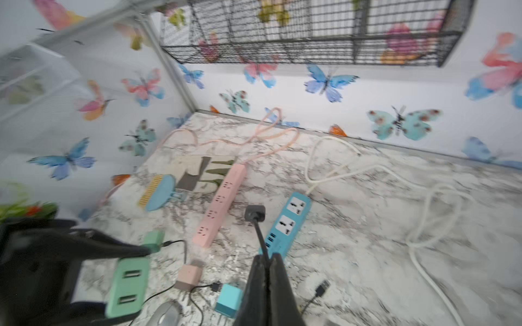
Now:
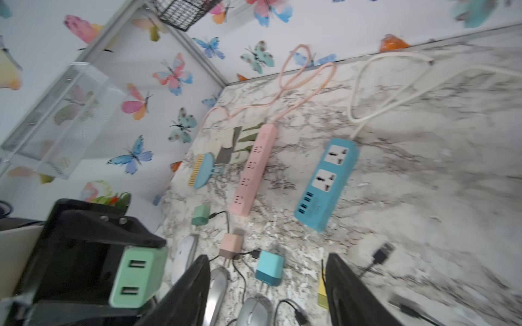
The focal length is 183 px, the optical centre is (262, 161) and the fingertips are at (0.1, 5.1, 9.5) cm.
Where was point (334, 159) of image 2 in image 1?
[294, 209]
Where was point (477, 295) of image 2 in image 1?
[374, 318]
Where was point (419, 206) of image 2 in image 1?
[347, 253]
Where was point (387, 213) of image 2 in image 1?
[327, 257]
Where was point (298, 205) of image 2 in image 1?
[262, 244]
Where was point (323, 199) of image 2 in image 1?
[283, 241]
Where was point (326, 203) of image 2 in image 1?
[286, 244]
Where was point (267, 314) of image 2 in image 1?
out of view
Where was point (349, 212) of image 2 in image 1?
[300, 253]
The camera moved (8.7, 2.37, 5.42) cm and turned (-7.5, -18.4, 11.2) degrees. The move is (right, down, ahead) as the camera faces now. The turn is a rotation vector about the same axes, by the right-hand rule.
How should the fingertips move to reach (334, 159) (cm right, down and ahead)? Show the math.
In image 1: (294, 209)
Lens distortion: small
Corrected for the turn = (294, 209) rotated by (7.5, 18.4, -11.2) degrees = (366, 174)
Shift in x = 366 - 334 = 32 px
Pixels from centre = 366 - 262 = 104 px
Depth = (focal length * move right - pixels from centre * move ahead) / shift = (183 * 8.7 - 104 * 5.42) / 32 = (1592.1 - 563.68) / 32 = 1028.42 / 32 = 32.1 cm
Right of the camera = (x - centre x) * depth / focal length = (334 - 262) * 32.1 / 183 = 12.6 cm
Down from the camera = (y - centre y) * depth / focal length = (159 - 161) * 32.1 / 183 = -0.4 cm
Offset = (right, down, depth) - fingertips = (12.6, -0.4, 32.1) - (0.1, 5.1, 9.5) = (12.5, -5.5, 22.6) cm
Is that point where the fingertips would close? no
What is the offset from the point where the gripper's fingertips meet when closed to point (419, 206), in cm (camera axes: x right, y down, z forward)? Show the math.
In image 1: (347, 253)
Lens distortion: small, but non-square pixels can throw off triangulation
Depth by eye: about 25.3 cm
Right of the camera: about 21.9 cm
Down from the camera: about 5.7 cm
Offset = (right, down, depth) - fingertips = (21.9, 5.7, 25.3) - (0.1, 5.1, 9.5) = (21.8, 0.6, 15.8) cm
Is that point where the fingertips would close? no
